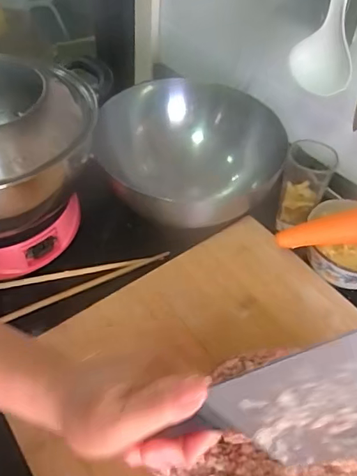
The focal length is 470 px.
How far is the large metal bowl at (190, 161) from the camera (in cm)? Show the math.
Edges: (92, 149), (288, 149)
Actual size: about 27.7 cm
Size in the image = 288 - 92 = 196 px
Depth = focal length * actual size / size in the image = 470 * 27.7 / 196 = 66.4 cm
